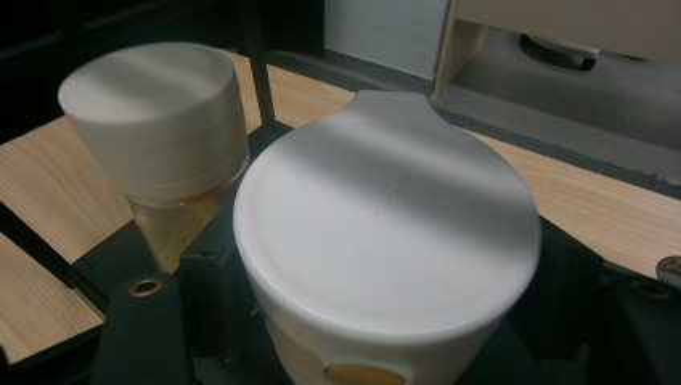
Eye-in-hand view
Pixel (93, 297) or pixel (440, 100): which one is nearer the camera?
pixel (93, 297)
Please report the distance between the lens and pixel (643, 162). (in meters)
1.32
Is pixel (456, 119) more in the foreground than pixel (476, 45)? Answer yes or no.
Yes.
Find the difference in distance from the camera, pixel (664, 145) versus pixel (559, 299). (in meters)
1.33
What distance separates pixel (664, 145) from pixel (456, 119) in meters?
0.81
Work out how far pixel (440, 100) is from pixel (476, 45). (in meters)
0.49
